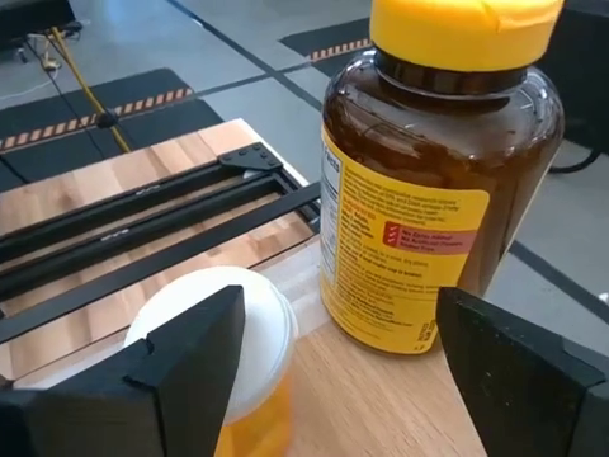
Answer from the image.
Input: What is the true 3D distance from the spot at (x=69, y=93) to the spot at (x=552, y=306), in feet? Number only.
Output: 9.3
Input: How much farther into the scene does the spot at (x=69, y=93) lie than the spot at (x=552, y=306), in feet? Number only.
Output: 3.8
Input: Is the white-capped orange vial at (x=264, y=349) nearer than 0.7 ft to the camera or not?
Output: Yes
